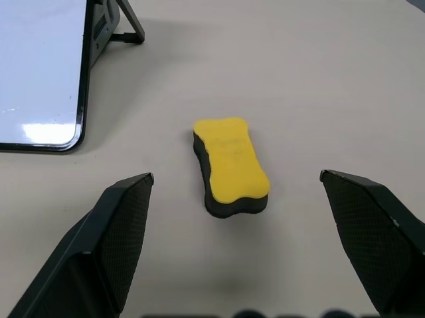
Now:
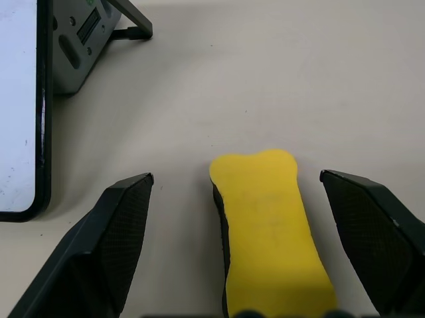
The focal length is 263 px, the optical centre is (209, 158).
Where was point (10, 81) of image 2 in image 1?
[58, 56]
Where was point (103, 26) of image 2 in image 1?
[107, 28]
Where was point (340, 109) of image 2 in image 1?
[278, 100]
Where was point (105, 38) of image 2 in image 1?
[107, 39]
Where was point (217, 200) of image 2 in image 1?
[199, 146]
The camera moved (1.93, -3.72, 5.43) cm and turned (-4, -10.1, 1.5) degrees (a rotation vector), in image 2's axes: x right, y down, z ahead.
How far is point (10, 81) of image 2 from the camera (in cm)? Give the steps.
Same point in image 1: (58, 56)
Lens distortion: small
With the camera's turn undone = (58, 56) rotated by (4, 10.1, -1.5) degrees = (109, 47)
Parallax in x = 109 - 10 = 99 px
Pixels from centre = 109 - 209 = -100 px
Depth = (focal length * move right - pixels from centre * move ahead) / parallax = (263 * 1.93 - (-100) * 5.43) / 99 = (507.59 - (-543)) / 99 = 1050.59 / 99 = 10.6 cm
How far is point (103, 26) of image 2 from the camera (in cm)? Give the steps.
Same point in image 1: (107, 28)
Lens distortion: small
With the camera's turn undone = (107, 28) rotated by (4, 10.1, -1.5) degrees = (151, 14)
Parallax in x = 151 - 103 = 48 px
Pixels from centre = 151 - 209 = -58 px
Depth = (focal length * move right - pixels from centre * move ahead) / parallax = (263 * 1.93 - (-58) * 5.43) / 48 = (507.59 - (-314.94)) / 48 = 822.53 / 48 = 17.1 cm
